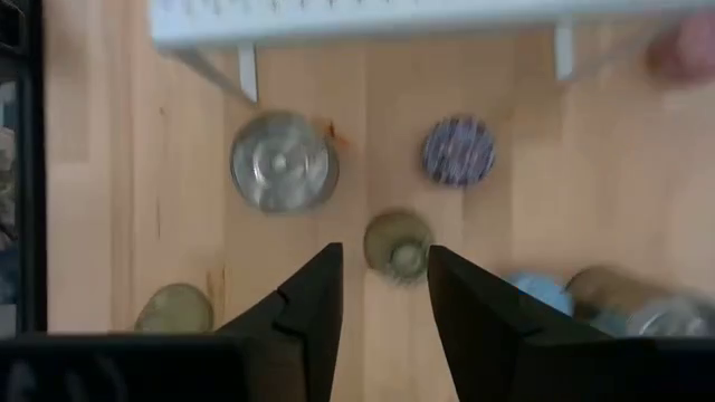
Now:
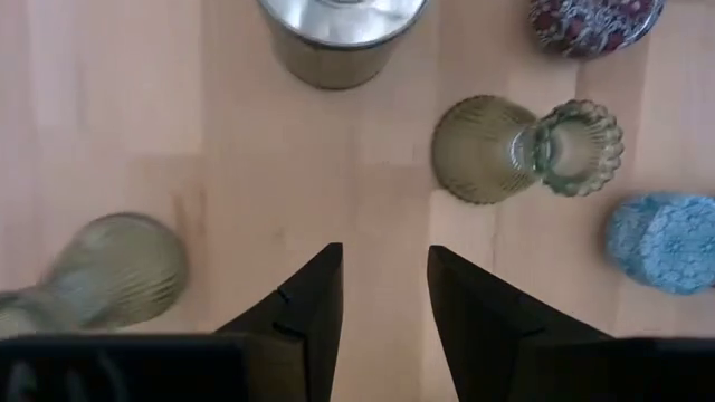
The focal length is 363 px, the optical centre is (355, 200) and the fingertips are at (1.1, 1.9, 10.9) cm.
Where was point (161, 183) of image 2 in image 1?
[200, 265]
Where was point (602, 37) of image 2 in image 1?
[456, 177]
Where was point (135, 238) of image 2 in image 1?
[183, 299]
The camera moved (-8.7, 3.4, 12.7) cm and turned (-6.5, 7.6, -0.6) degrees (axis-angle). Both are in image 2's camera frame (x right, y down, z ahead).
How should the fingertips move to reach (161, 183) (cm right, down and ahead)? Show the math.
Match in image 1: (200, 265)
Lens distortion: small
With the camera's turn undone = (200, 265) rotated by (6.5, -7.6, 0.6) degrees = (141, 224)
Parallax in y = 224 - 183 = 41 px
Pixels from centre = 224 - 200 = 24 px
Depth = (focal length × move down - pixels from centre × move ahead) / parallax = (363 × 3.4 - 24 × 12.7) / 41 = (1234.2 - 304.8) / 41 = 929.4 / 41 = 22.7 cm
Right of the camera = (x - centre x) × depth / focal length = (161 - 355) × 22.7 / 363 = -12.1 cm
Down from the camera = (y - centre y) × depth / focal length = (183 - 200) × 22.7 / 363 = -1.1 cm
From the fingertips = (right, down, depth) - fingertips = (-12.1, -1.1, 22.7) - (1.1, 1.9, 10.9) = (-13.2, -3.0, 11.8) cm
Between the fingers? no
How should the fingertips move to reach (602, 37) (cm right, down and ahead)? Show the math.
Match in image 1: (456, 177)
Lens distortion: small
With the camera's turn undone = (456, 177) rotated by (6.5, -7.6, 0.6) degrees = (407, 137)
Parallax in x = 407 - 602 = -195 px
Pixels from centre = 407 - 355 = 52 px
Depth = (focal length × move right - pixels from centre × move ahead) / parallax = (363 × (-8.7) - 52 × 12.7) / (-195) = (-3158.1 - 660.4) / (-195) = -3818.5 / (-195) = 19.6 cm
Right of the camera ≈ 13.5 cm
Down from the camera ≈ -8.9 cm
From the fingertips = (right, down, depth) - fingertips = (13.5, -8.9, 19.6) - (1.1, 1.9, 10.9) = (12.4, -10.8, 8.7) cm
Between the fingers? no
